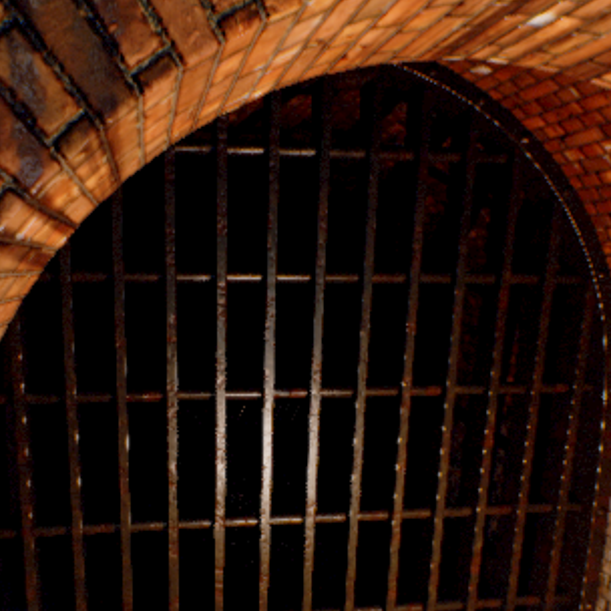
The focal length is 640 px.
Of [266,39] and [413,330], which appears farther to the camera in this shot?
[413,330]

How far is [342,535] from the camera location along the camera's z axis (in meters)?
4.28

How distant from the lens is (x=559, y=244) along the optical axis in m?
4.60

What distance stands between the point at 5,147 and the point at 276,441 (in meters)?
12.0

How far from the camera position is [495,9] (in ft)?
5.45

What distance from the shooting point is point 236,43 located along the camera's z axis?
120cm

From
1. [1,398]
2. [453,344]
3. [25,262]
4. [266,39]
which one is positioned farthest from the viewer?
[453,344]

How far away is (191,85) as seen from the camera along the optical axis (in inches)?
51.1

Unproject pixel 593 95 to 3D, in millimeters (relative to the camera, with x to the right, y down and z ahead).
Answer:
(1385, -982, 3641)

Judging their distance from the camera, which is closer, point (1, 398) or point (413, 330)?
point (1, 398)

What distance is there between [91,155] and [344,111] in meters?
4.36

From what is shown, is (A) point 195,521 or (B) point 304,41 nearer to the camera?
(B) point 304,41

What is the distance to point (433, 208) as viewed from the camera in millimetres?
6088

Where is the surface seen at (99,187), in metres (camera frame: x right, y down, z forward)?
(-0.50, -0.27, 1.56)

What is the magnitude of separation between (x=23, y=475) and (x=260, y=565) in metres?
1.63

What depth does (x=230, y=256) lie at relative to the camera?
1575 centimetres

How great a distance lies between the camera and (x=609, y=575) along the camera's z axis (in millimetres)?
4557

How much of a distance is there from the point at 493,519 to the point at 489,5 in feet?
17.2

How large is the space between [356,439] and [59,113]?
3386mm

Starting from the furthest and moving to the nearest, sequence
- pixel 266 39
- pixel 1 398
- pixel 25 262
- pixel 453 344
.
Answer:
pixel 453 344
pixel 1 398
pixel 25 262
pixel 266 39

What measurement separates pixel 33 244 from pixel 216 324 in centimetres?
251

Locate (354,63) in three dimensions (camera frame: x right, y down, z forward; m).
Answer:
(0.11, -0.63, 1.91)

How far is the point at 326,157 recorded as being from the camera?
13.1 ft
